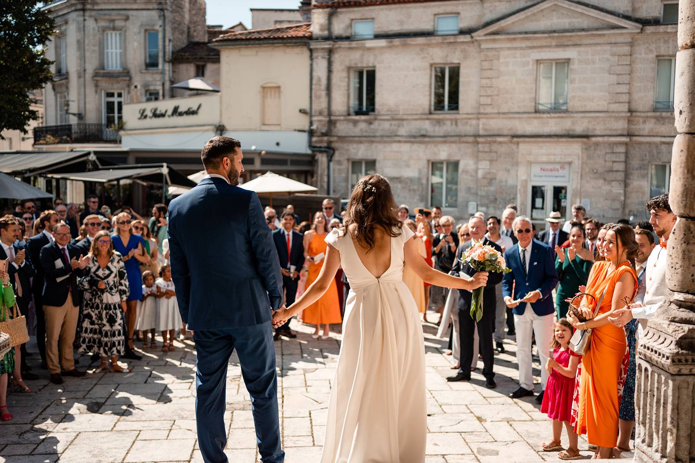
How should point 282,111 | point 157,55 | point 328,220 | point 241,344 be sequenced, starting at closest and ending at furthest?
point 241,344, point 328,220, point 282,111, point 157,55

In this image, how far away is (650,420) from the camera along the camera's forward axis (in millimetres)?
4078

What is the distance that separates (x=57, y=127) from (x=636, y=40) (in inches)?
1116

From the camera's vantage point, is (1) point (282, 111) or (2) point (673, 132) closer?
(2) point (673, 132)

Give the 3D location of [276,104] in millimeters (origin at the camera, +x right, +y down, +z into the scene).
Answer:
(-2906, -5216, 26047)

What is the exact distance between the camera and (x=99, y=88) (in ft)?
109

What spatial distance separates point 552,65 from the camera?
72.3 ft

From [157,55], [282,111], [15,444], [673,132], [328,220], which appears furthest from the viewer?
[157,55]

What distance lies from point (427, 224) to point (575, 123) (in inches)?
479

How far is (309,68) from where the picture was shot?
2495cm

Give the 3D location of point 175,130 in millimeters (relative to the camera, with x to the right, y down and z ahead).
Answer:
(-7491, -4393, 27688)

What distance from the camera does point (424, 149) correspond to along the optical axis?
23.8 metres

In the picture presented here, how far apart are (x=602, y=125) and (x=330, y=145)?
9.88 m

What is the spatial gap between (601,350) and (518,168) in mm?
17680

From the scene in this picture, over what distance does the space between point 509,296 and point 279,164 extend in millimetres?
17646

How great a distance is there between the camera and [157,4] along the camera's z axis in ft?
105

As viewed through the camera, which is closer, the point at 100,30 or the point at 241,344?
the point at 241,344

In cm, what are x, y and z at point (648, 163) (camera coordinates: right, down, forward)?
(1009, -230, 2136)

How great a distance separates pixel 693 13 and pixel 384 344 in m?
2.95

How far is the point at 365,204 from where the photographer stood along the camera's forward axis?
4.48 m

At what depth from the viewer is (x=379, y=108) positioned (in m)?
24.1

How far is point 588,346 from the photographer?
5.56 meters

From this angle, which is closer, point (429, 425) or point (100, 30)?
point (429, 425)
